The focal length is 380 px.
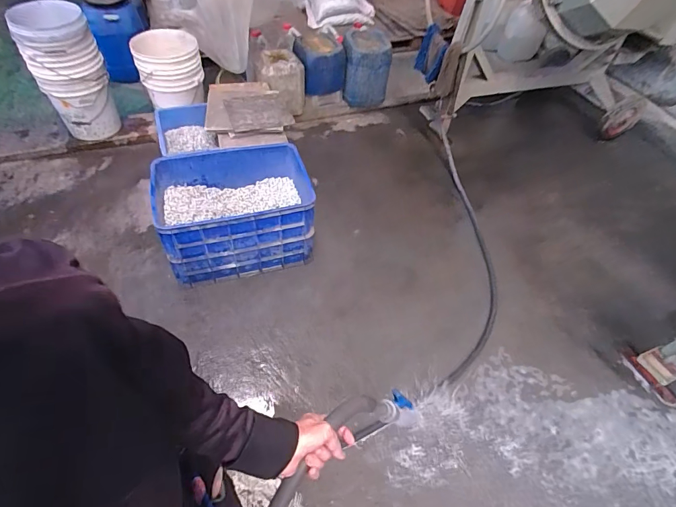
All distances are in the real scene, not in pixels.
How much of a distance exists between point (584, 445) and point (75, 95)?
2.788 meters

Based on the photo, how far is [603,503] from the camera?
4.298 feet

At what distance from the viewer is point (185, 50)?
6.559 feet

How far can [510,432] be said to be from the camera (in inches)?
56.60

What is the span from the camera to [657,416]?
1.540 meters

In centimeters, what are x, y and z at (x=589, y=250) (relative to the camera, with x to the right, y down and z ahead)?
(151.1, -1.8, 229.1)

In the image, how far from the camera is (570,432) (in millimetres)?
1461

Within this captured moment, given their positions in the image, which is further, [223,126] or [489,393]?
[223,126]

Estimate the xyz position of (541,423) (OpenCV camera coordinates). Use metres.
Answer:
(0.787, 0.656, 1.473)

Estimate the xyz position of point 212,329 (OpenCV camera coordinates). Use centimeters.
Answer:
(-53.7, 32.5, 163.5)

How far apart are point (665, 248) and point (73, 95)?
3234 mm

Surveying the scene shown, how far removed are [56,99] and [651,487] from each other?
3.139 metres

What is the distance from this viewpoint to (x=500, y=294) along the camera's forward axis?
189.0 centimetres

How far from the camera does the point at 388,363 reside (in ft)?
5.125

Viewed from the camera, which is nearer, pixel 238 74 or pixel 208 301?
pixel 208 301

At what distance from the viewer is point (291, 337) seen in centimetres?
164.5

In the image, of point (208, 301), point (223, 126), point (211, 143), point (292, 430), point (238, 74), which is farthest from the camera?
point (238, 74)

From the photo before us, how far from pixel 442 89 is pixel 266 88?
1133mm

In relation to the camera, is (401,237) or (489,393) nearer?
(489,393)

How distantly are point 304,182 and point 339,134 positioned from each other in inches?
38.31

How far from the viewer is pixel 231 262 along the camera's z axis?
5.464 ft

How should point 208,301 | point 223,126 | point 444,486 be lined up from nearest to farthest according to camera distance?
point 444,486, point 208,301, point 223,126

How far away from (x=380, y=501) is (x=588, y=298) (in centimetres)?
157.0
